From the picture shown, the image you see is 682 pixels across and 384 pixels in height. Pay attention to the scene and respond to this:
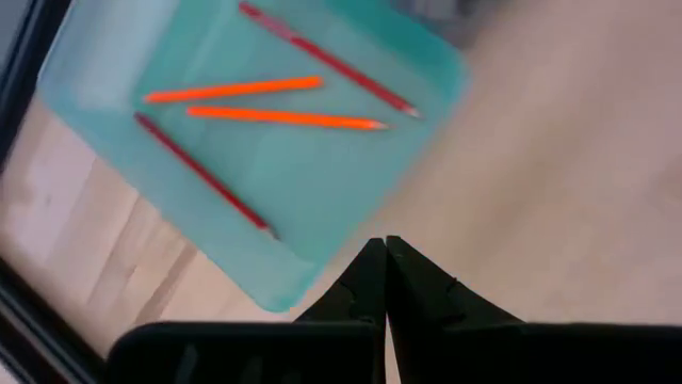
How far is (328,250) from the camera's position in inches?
10.77

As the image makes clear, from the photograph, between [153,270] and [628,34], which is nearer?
[628,34]

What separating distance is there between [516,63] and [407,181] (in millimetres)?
106

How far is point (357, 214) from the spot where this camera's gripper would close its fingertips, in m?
0.155

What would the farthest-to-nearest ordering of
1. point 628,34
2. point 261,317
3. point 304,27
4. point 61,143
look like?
point 61,143 > point 261,317 > point 304,27 > point 628,34

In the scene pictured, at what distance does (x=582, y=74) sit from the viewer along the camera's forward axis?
0.217 metres

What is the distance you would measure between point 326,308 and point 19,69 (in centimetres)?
43.6

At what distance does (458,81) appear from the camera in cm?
23.6

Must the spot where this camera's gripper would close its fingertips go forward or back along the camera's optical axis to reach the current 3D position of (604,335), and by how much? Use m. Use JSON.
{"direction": "back", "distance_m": 0.076}

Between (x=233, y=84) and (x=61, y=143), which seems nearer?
(x=233, y=84)

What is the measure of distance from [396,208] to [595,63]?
157 mm

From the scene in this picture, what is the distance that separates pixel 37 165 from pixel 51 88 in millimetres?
127

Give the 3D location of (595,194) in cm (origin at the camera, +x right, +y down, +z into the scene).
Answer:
(16.3, 0.0, 22.1)

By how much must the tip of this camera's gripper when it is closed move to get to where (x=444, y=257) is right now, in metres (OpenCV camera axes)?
(0.063, 0.026, 0.141)

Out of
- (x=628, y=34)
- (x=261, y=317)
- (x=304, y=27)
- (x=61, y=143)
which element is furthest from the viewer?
(x=61, y=143)

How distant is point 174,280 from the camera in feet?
1.042

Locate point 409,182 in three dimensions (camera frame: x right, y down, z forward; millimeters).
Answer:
(48, -9, 252)

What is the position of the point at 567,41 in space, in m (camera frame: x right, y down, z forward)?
(0.143, -0.098, 0.218)

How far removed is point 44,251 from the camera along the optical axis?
361 millimetres

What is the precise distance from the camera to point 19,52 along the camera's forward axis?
12.91 inches

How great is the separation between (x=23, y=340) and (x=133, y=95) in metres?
0.290

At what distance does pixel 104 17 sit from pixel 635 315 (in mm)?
478

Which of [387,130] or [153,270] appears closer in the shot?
[387,130]

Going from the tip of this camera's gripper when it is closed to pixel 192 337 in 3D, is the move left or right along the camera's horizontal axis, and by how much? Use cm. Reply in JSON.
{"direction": "left", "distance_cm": 2.6}

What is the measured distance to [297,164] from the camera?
274 mm

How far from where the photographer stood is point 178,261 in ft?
1.032

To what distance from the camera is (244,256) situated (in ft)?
0.966
